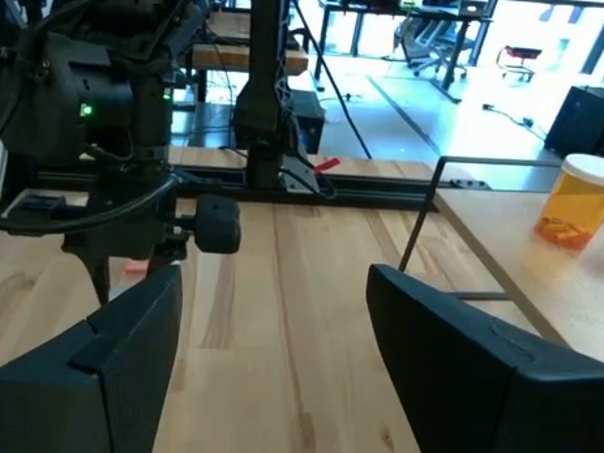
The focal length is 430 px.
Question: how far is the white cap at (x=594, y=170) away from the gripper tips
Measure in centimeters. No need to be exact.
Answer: 32 centimeters away.

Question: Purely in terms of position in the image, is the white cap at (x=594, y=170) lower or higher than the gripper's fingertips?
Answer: In the image, the white cap at (x=594, y=170) appears higher than the gripper's fingertips.

